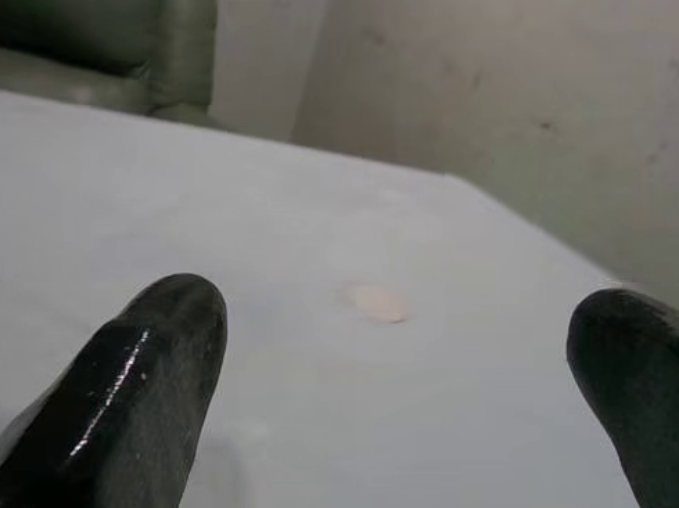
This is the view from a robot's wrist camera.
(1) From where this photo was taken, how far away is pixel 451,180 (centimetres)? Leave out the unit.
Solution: 84.4
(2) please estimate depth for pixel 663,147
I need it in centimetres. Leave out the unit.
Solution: 84.4
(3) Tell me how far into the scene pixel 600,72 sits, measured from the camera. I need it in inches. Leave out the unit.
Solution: 36.1
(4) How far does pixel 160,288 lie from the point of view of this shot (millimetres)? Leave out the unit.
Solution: 92
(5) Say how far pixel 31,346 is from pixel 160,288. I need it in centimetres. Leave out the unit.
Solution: 17.5
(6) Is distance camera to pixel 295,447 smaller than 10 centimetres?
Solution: no
